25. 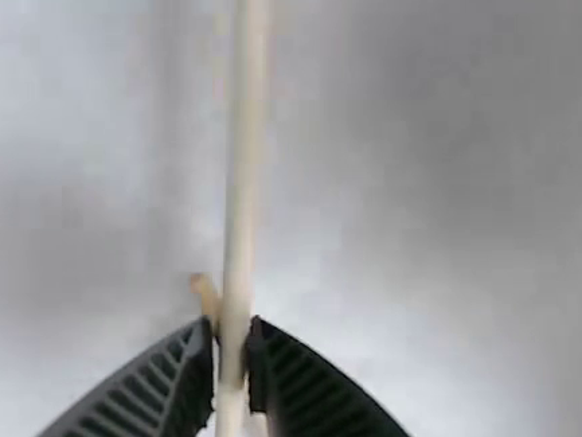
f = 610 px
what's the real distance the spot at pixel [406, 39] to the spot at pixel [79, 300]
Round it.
9 centimeters.
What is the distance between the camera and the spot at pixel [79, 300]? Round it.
13 centimeters.
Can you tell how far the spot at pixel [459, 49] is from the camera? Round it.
11 centimeters.
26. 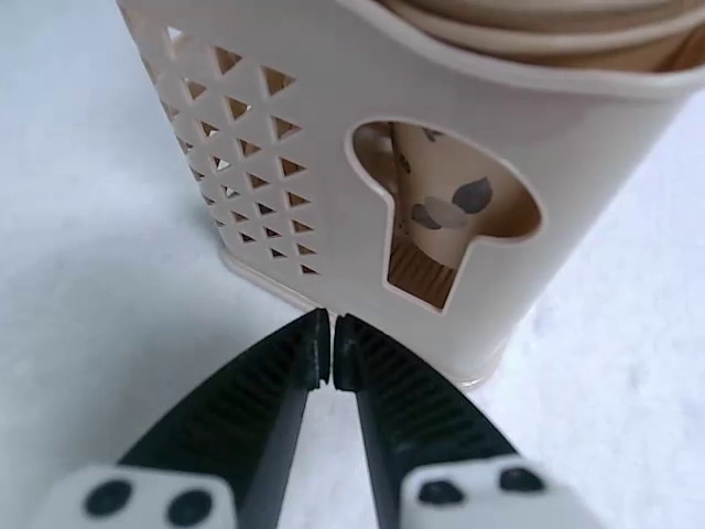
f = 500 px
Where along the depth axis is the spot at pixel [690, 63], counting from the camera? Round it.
9 centimeters.
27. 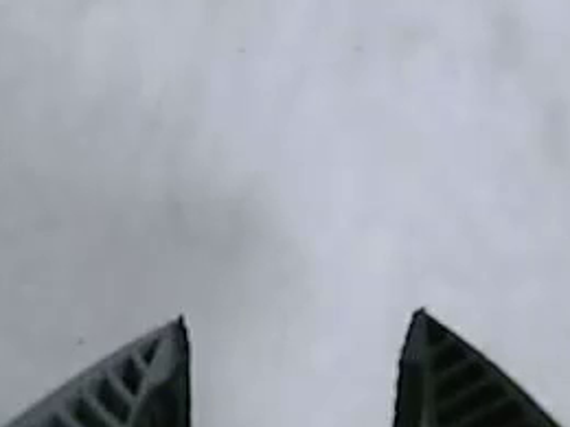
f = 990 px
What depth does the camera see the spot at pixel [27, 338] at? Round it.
16 centimeters.
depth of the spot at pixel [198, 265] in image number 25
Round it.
13 centimeters.
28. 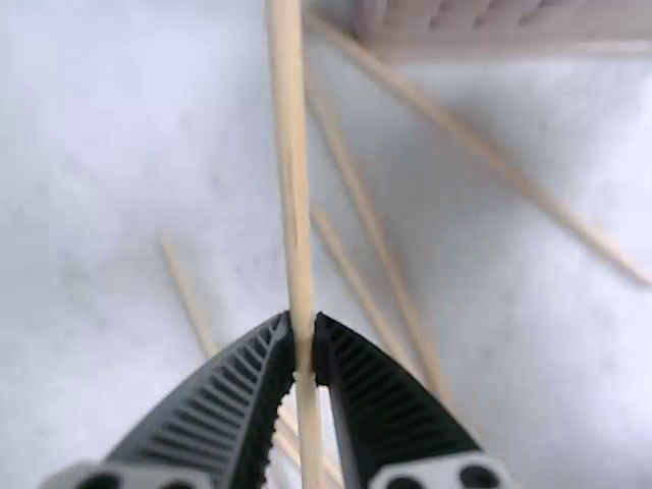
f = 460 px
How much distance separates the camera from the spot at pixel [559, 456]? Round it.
22 centimeters.
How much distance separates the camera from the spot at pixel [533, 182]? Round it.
19 centimeters.
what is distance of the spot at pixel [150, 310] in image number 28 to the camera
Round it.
21 centimeters.
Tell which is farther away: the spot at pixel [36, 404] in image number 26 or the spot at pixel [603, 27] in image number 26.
The spot at pixel [36, 404] in image number 26.
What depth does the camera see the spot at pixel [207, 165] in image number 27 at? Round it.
16 centimeters.
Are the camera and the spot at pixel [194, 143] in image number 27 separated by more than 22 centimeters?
No.
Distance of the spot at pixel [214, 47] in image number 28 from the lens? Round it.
18 centimeters.
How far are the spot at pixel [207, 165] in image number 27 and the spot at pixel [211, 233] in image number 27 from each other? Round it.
1 centimeter.
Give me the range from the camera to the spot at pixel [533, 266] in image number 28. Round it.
20 centimeters.
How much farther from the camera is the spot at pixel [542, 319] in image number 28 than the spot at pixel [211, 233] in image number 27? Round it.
5 centimeters.
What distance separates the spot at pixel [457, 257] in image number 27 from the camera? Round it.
16 centimeters.
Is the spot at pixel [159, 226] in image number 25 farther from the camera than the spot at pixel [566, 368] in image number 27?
No.
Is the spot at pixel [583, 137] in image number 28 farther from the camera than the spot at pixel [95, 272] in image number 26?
No.
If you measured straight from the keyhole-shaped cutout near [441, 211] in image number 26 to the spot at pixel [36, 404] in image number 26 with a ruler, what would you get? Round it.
19 centimeters.
